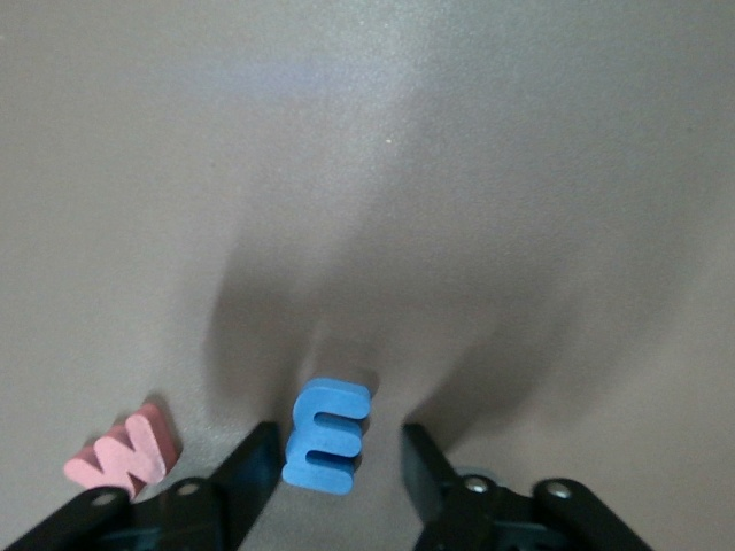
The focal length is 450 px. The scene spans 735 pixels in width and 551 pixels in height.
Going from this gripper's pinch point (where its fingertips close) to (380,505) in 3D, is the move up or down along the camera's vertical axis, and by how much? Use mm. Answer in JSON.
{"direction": "down", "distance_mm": 21}

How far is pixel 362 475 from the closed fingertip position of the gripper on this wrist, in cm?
1.6

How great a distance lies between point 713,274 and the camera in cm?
13.9

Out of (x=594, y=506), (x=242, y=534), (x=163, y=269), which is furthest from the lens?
(x=163, y=269)

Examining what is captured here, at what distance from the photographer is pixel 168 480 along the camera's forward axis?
15.7 cm

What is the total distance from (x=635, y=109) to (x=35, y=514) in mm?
245

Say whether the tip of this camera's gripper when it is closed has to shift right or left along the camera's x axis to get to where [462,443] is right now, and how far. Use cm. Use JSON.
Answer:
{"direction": "right", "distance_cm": 4.2}

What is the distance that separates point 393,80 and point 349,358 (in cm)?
8.8

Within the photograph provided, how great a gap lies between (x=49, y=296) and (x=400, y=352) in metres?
0.118

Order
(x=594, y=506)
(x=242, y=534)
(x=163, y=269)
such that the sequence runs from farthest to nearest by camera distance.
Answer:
(x=163, y=269)
(x=242, y=534)
(x=594, y=506)

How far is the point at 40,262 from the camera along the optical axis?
144 millimetres

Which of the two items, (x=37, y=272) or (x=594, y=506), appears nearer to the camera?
(x=594, y=506)

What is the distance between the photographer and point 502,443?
0.494 feet

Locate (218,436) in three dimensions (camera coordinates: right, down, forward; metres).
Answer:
(-0.052, 0.055, 0.153)

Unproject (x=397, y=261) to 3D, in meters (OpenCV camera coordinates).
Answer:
(0.009, -0.005, 0.141)

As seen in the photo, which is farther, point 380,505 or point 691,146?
point 380,505

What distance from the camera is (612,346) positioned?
0.144 m

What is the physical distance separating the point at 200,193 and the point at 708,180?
157 mm

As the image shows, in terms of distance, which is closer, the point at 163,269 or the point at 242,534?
the point at 242,534

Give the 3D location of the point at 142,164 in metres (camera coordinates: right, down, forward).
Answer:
(-0.071, -0.035, 0.138)

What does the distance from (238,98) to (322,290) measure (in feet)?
0.211

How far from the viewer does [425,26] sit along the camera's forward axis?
0.424 ft

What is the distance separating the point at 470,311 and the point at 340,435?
2.28 inches

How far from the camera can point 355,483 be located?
0.508 ft

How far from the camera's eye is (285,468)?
0.145m

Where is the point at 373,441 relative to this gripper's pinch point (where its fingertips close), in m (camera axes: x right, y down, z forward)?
(0.012, -0.004, -0.012)

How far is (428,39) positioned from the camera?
5.11 inches
